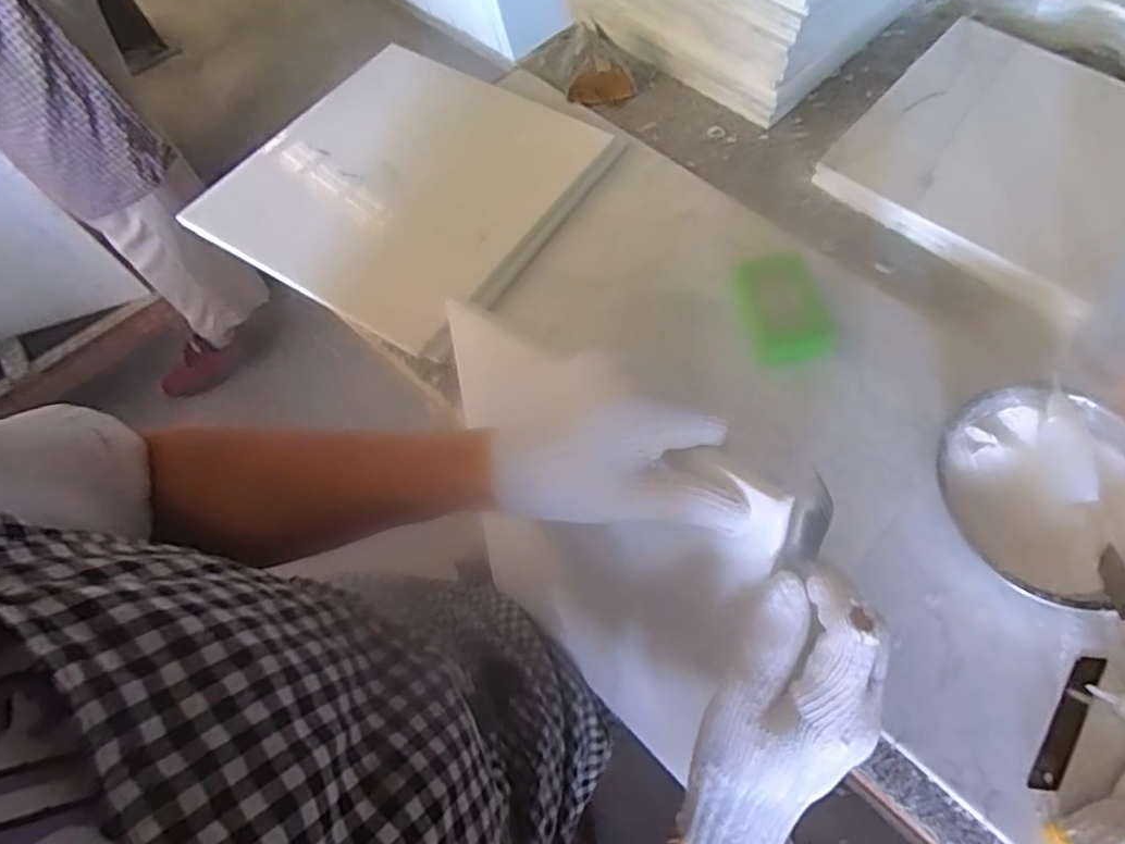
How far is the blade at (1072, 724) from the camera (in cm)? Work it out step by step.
Edges: (1094, 656), (1040, 791)
Real size ≈ 9.6 cm
Size in the image = √((1094 − 1040)² + (791 − 656)²) = 145 px
Focal length ≈ 650 px
Distance = focal length × real size ÷ size in the image = 650 × 9.6 ÷ 145 = 43.0 cm
